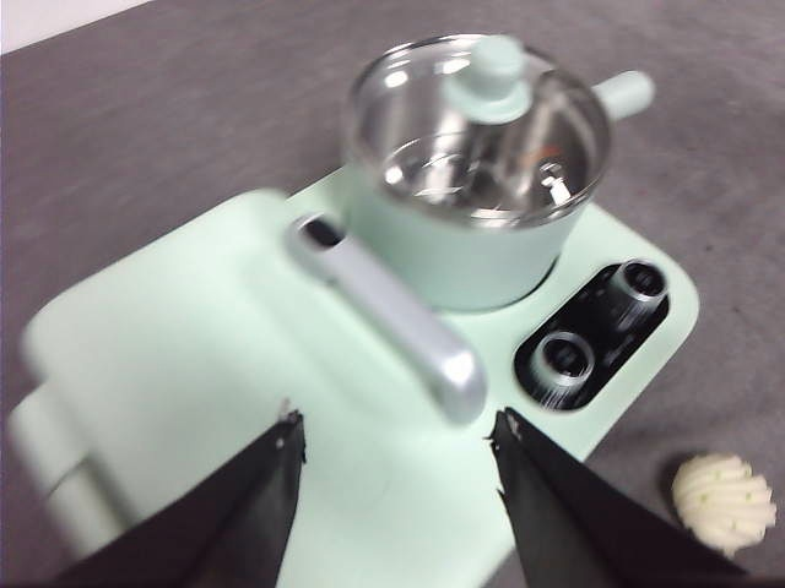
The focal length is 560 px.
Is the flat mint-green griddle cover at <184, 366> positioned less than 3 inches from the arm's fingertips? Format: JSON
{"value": false}
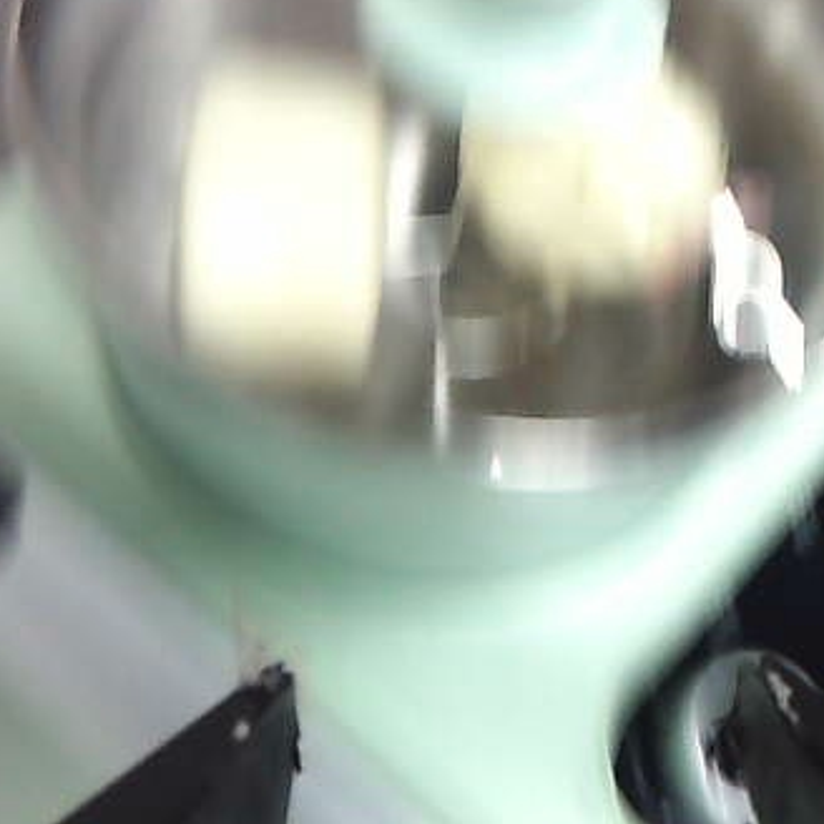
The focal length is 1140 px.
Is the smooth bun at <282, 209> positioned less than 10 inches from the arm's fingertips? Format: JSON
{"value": true}
